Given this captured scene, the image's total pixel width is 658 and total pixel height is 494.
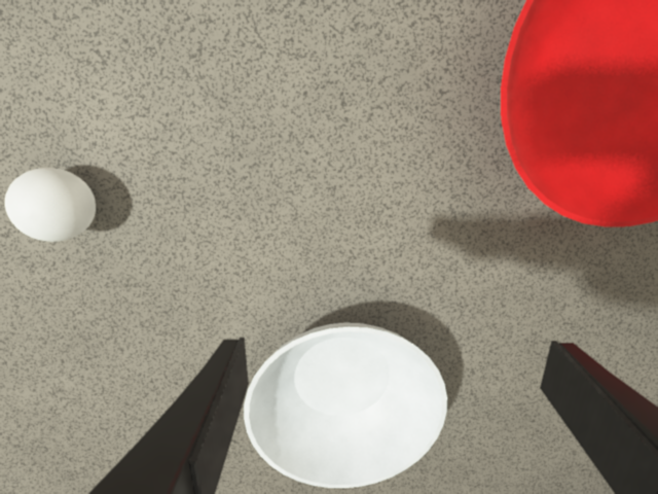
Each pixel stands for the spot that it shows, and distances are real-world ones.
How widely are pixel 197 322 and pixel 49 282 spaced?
0.313 feet

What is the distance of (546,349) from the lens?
0.282 metres

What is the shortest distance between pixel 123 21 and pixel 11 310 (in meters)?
0.196

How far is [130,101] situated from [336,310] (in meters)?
0.176

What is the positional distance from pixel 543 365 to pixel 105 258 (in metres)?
0.317

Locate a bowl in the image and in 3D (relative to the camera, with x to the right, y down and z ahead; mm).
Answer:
[344,406], at (12, 119, 286)

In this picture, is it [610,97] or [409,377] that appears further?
[409,377]

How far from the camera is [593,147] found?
0.747 feet

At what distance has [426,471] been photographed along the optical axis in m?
0.320

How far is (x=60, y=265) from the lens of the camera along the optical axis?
241 millimetres

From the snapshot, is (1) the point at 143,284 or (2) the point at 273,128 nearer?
(2) the point at 273,128

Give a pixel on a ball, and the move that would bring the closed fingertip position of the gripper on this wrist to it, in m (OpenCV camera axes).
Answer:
(50, 204), offset (-0.156, -0.050, 0.097)

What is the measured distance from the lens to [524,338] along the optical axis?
10.93 inches

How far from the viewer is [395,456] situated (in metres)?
0.269

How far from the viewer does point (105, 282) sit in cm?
24.7

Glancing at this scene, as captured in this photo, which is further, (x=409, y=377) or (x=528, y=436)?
(x=528, y=436)

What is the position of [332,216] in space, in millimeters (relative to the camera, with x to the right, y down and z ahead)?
(2, -19, 239)

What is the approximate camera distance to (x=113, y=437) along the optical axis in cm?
29.1

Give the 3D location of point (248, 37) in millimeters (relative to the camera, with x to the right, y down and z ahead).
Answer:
(-43, -111, 202)
